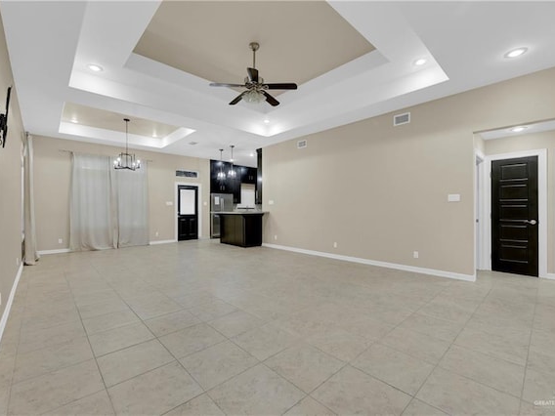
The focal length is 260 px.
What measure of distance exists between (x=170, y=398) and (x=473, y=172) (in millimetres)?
4753

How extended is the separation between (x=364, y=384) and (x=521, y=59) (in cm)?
417

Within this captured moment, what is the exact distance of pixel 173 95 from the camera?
15.7 ft

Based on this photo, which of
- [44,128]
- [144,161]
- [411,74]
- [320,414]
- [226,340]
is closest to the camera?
[320,414]

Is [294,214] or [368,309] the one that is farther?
[294,214]

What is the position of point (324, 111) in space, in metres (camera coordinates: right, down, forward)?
(0.96, -1.96, 5.25)

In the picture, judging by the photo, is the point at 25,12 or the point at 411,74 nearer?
the point at 25,12

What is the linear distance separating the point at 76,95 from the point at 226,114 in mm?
2564

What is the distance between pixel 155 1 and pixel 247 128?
3598 millimetres

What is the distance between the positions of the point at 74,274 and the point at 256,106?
4.84m

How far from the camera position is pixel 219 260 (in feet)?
18.8

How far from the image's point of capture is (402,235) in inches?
190

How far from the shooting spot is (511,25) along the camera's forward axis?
8.70 feet

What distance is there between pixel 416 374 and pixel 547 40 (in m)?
3.79

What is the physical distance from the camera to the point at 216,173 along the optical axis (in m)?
10.1

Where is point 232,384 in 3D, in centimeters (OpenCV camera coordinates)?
(-31, 119, 175)

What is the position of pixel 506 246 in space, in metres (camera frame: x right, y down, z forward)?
(4.26, 0.72, 4.80)

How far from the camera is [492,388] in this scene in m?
1.71

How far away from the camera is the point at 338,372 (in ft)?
6.12

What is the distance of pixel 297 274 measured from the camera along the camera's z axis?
4.50m

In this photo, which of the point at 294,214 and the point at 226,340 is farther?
the point at 294,214

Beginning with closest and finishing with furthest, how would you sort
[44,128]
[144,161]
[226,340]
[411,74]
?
[226,340] → [411,74] → [44,128] → [144,161]

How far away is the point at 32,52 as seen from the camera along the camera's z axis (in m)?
3.02
